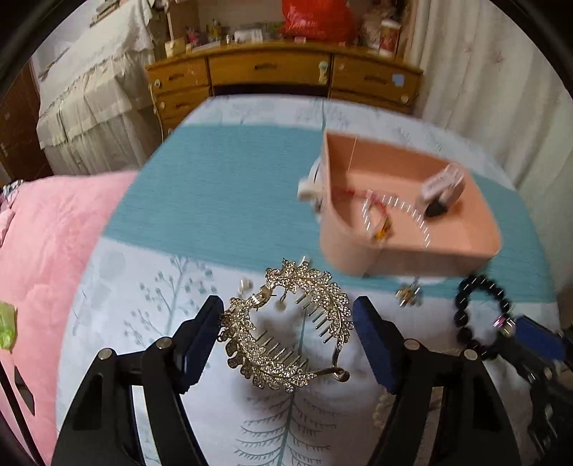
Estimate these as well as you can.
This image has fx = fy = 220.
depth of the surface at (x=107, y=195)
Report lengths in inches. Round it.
16
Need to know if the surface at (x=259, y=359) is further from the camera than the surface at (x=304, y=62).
no
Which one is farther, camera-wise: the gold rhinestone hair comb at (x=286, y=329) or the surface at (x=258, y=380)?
gold rhinestone hair comb at (x=286, y=329)
